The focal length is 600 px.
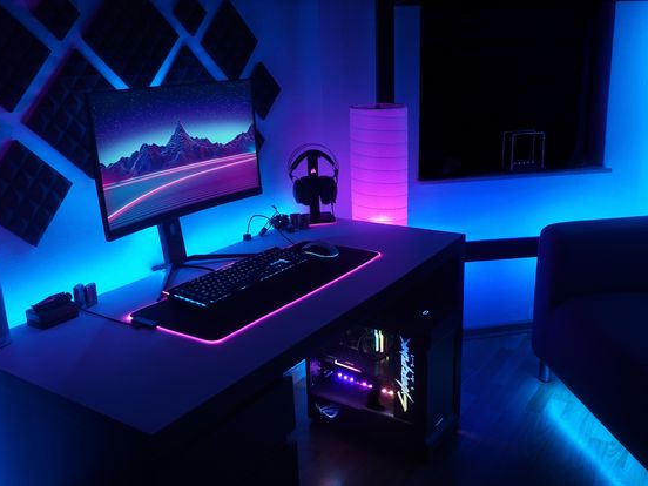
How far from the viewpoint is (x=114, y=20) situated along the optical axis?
1.86m

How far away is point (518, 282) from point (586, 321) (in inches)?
39.3

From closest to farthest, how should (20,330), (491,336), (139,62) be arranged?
1. (20,330)
2. (139,62)
3. (491,336)

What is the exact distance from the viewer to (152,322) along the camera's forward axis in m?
1.48

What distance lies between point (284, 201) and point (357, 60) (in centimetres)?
71

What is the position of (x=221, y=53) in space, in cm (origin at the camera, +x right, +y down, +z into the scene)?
(-38, -70, 223)

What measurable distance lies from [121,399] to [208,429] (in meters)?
0.20

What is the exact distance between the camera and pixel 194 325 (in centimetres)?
147

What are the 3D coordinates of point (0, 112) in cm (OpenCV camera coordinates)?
(-87, -35, 163)

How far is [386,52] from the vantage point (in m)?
2.66

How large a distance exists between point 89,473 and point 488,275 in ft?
7.53

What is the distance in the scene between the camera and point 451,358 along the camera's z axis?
2.21m

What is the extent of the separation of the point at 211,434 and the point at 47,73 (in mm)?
1139

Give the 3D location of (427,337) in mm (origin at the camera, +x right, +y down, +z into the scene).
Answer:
(346, 315, 1999)

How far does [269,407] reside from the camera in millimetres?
1411

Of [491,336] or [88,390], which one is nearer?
[88,390]

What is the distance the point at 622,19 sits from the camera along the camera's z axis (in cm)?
276

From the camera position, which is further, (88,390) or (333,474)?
(333,474)

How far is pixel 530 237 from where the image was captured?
301cm

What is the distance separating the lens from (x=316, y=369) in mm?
2377

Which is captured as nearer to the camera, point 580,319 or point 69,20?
point 69,20

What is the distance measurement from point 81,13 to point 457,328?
162 cm

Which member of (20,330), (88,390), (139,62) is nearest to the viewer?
(88,390)
